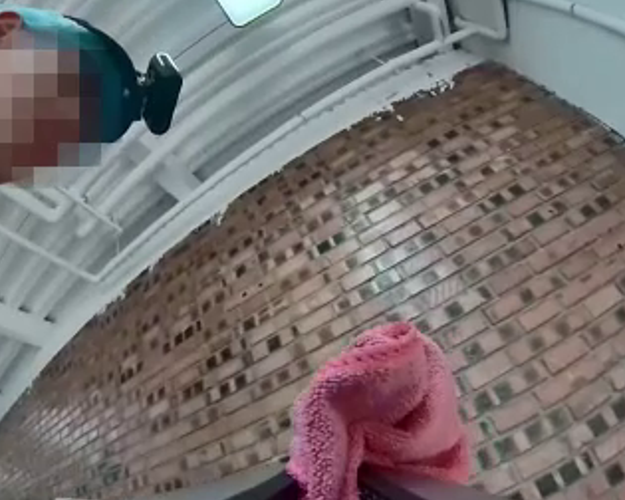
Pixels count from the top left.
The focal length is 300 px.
Guess how far pixel (x=417, y=110) is from the lens.
[a] 578.7 cm
[b] 269.0 cm
[c] 125.0 cm
[c] 125.0 cm

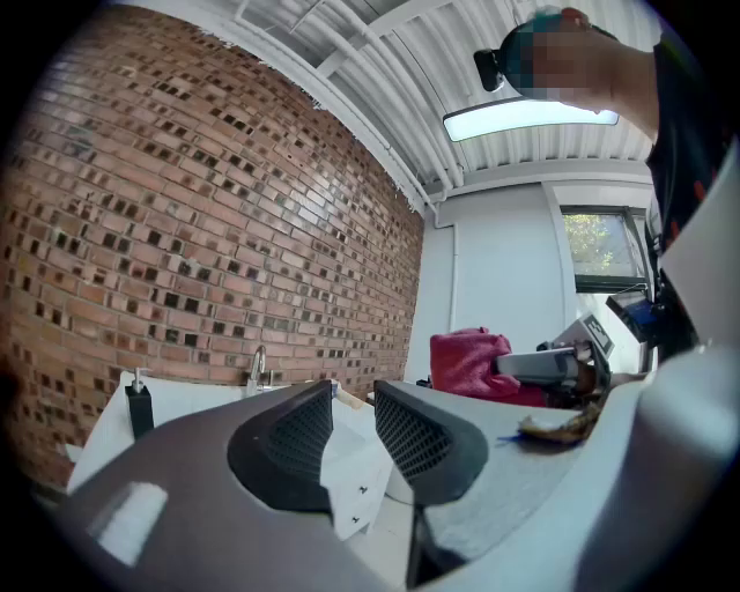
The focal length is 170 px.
Guess how far pixel (x=457, y=183) is from the lens.
[a] 74.3 cm
[b] 144.3 cm
[b] 144.3 cm

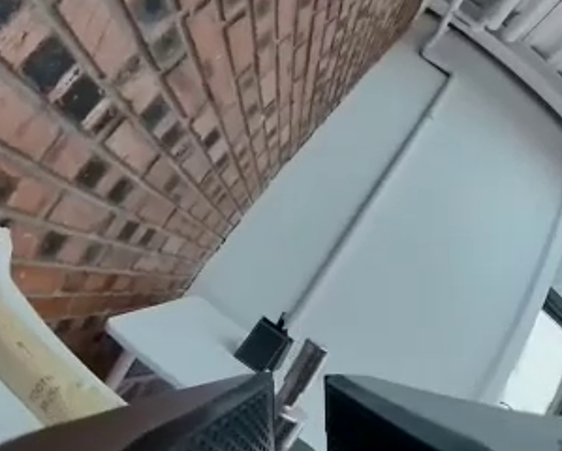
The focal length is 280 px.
Guess how far pixel (x=202, y=87) is from the lens.
[a] 44.2 cm
[b] 92.3 cm
[c] 21.2 cm
[d] 192.6 cm
[a] 44.2 cm

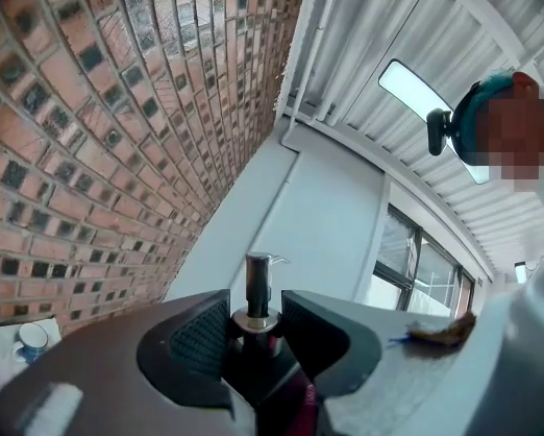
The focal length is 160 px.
Guess how far pixel (x=260, y=122) is from the lens.
[a] 56.0 cm
[b] 30.4 cm
[c] 16.5 cm
[d] 103.3 cm
[d] 103.3 cm

